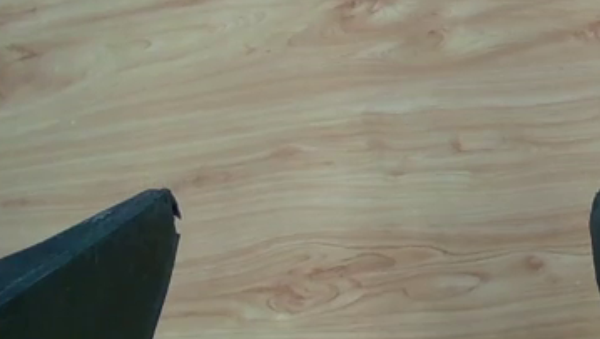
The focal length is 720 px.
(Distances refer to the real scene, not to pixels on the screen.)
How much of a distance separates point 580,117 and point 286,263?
0.20m

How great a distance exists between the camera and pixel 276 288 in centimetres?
44.6

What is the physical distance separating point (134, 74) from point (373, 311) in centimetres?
25.9

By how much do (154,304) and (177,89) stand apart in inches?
15.51

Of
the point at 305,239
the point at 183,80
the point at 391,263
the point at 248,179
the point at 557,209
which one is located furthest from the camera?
the point at 183,80

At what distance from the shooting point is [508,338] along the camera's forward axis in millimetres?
378

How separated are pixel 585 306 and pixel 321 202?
16.8 cm

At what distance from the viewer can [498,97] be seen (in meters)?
0.42

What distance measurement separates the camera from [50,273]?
0.350ft

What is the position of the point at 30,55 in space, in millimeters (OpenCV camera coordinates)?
(-211, -92, 602)

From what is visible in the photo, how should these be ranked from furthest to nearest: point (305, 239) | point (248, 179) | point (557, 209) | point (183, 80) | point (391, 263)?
point (183, 80), point (248, 179), point (305, 239), point (391, 263), point (557, 209)

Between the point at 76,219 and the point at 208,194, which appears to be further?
the point at 76,219

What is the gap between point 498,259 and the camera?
1.285 feet

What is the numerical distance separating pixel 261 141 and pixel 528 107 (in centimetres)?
17.6

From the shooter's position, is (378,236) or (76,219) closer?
(378,236)

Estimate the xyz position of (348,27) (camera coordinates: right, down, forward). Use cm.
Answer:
(3.3, -9.6, 48.1)

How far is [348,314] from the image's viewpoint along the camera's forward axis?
1.383ft

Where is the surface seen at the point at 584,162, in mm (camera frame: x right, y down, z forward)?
(159, -3, 386)

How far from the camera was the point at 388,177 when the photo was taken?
0.44 m

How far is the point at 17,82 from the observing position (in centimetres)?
59.8

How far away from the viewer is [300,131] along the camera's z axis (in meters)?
0.47
